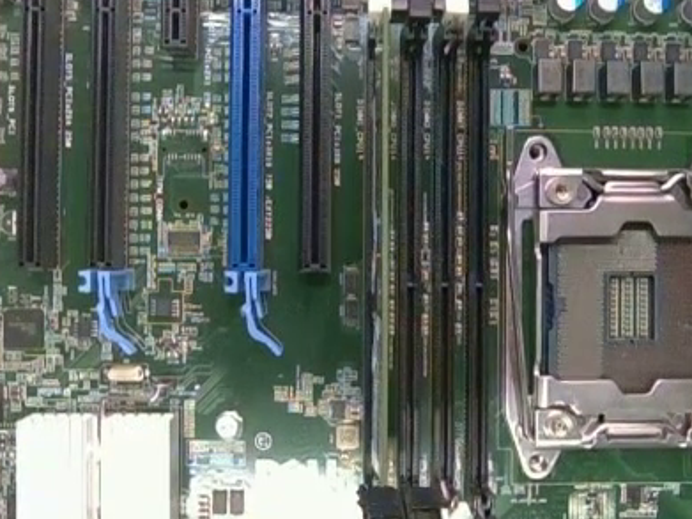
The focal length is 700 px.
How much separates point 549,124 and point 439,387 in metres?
0.088

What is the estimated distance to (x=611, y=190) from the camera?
20.9 cm

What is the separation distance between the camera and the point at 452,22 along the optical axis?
20.0 cm

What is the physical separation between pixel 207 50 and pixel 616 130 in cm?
13.0

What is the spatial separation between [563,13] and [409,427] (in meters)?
0.135

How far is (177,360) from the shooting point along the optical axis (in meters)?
0.215

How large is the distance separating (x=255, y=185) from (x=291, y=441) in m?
0.079

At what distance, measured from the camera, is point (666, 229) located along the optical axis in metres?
0.207

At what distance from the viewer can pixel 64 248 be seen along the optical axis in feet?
0.707

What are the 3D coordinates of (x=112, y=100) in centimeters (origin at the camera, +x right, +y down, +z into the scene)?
(-7.1, -4.9, 21.3)

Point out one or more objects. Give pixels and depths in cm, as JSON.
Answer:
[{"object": "green motherboard", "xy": [184, 216], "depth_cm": 21.6}, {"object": "square silver processor socket", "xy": [638, 296], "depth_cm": 21.2}, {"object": "ram", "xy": [381, 243], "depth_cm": 21.4}]

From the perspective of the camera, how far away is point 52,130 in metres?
0.215

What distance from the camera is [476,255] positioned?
21.3 cm

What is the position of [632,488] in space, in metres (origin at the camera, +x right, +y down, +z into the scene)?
(0.089, 0.071, 0.214)

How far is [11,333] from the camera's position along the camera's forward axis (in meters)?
0.215
